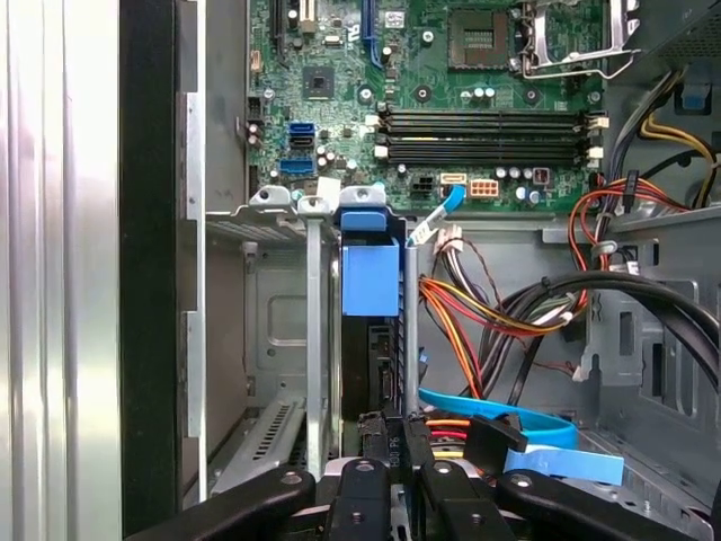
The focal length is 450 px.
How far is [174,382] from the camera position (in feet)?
0.490

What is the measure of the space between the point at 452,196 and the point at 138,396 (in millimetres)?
190

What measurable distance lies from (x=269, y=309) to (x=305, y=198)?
0.558 feet

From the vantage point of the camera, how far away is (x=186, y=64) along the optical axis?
15.2 cm

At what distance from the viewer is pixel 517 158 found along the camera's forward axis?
0.982 ft

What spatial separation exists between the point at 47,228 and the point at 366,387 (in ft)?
0.935

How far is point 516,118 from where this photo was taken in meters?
0.300

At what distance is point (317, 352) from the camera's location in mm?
169

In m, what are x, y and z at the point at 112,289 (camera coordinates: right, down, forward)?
(-0.181, 0.010, 0.322)

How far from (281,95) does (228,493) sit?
268 millimetres

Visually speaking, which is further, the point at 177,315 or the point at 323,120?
the point at 323,120

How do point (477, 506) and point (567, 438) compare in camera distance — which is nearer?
point (477, 506)

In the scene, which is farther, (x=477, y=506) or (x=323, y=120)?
(x=323, y=120)

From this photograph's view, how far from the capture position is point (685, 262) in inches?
8.98

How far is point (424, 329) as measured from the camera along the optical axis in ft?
1.040

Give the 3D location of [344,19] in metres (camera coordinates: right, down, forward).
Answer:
(-0.011, -0.176, 0.303)

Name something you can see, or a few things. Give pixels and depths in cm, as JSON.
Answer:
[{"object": "motherboard", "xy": [451, 91], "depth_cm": 30.4}, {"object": "disk", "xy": [371, 283], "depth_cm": 16.5}]

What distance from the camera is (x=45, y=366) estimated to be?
32.1 cm
